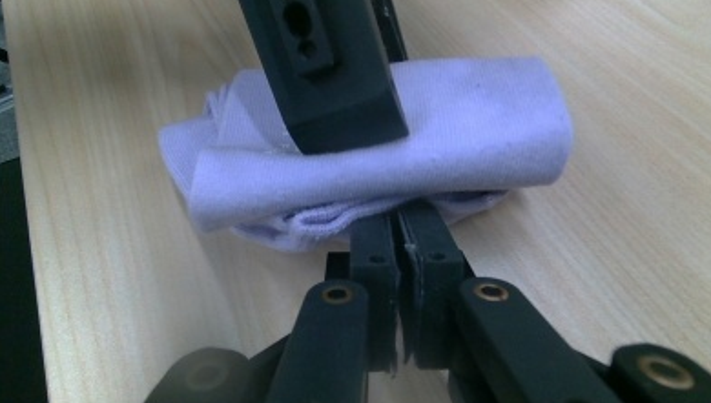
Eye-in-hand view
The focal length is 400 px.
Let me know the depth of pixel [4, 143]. 89.9 cm
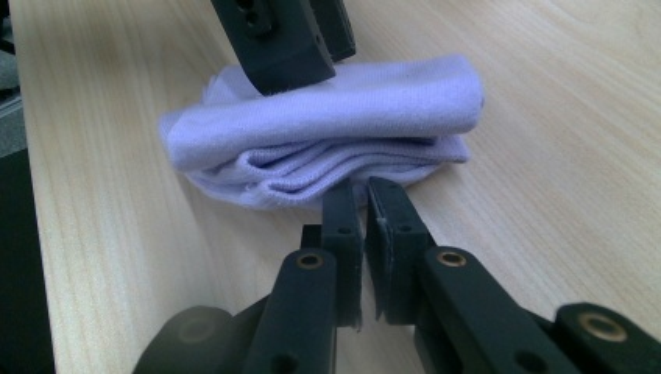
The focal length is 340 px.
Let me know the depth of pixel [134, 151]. 13.8 cm
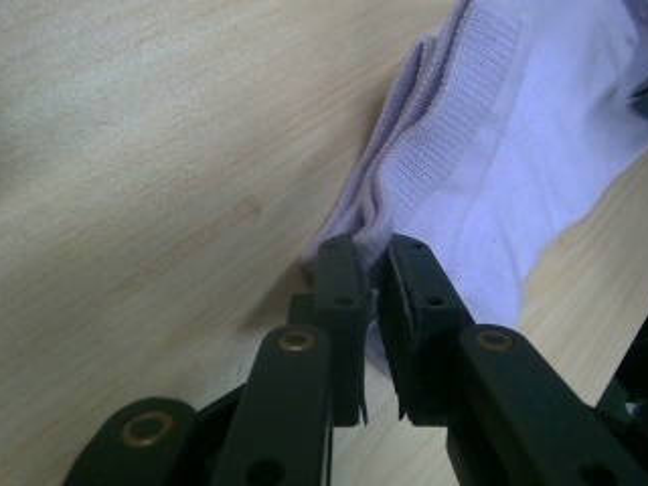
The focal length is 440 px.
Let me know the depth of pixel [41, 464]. 7.8 cm
